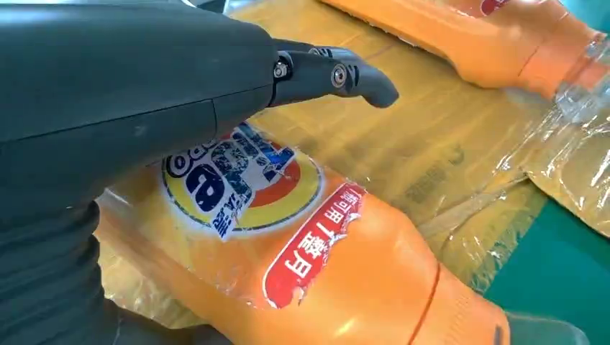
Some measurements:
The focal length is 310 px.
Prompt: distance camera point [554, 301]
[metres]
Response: Point [554, 301] sits about 0.165 metres away.

